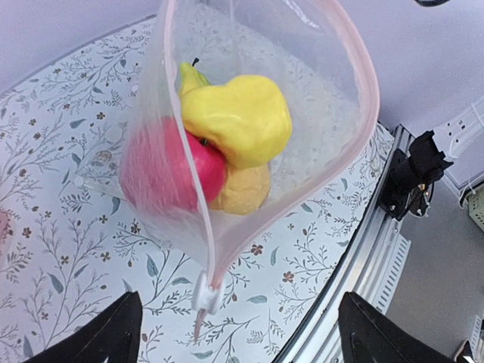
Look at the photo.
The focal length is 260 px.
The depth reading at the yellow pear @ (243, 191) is 22.0 cm.
